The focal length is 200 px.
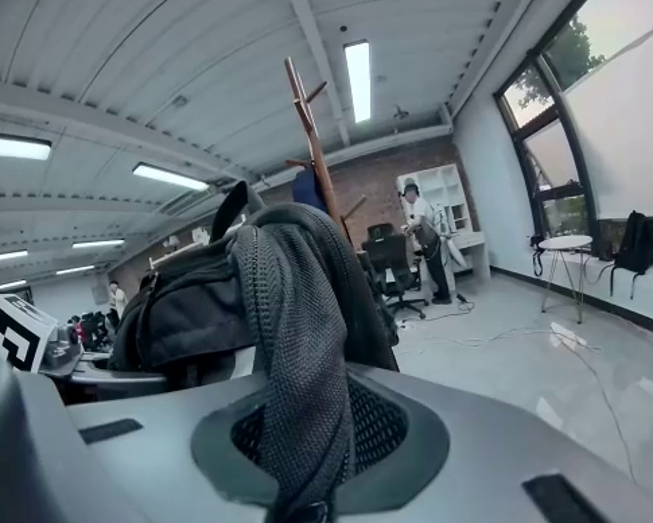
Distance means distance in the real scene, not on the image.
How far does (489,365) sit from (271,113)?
337.2cm

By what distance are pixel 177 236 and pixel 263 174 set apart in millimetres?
2535

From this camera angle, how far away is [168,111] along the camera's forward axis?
150.8cm

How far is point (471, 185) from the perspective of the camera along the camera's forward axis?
9.930 ft

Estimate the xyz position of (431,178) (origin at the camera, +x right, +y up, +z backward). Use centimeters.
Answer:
(176.9, 140.5, -306.9)

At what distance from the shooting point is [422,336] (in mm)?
1840

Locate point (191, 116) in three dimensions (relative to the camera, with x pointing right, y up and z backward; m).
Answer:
(-1.499, 1.622, -1.740)

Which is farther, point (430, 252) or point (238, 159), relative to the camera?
point (238, 159)

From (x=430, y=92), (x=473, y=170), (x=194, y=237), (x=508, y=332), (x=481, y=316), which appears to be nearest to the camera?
(x=508, y=332)

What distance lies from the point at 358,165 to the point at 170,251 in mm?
4516

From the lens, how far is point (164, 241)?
404.2 cm

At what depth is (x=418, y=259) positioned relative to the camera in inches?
93.09

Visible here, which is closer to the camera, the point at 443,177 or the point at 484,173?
the point at 484,173

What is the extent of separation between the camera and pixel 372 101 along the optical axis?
2348mm

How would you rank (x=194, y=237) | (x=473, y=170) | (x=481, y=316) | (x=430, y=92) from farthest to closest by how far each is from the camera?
(x=194, y=237)
(x=473, y=170)
(x=430, y=92)
(x=481, y=316)

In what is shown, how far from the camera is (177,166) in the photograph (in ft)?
7.922

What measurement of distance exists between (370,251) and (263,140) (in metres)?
2.284

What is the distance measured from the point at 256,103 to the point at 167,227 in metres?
3.811

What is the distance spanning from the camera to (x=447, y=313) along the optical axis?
6.969 feet

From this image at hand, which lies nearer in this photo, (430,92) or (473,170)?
(430,92)

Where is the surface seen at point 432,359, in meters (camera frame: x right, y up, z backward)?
(0.871, -0.798, -1.450)

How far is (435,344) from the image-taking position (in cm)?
163.3

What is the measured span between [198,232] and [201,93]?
274.7cm
